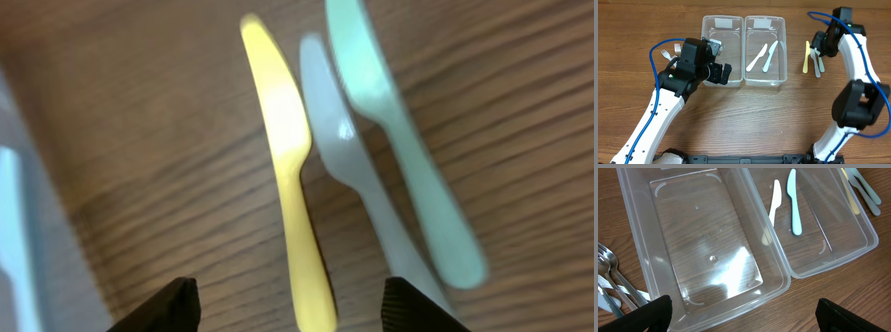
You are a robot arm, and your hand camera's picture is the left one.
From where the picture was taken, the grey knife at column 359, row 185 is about 0.189 m away.
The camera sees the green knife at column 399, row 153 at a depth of 0.183 m.
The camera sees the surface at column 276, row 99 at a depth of 0.185 m.
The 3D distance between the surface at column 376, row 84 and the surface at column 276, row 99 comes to 0.050 m.
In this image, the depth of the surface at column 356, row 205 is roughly 0.191 m.
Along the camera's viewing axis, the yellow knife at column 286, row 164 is 0.190 m out.
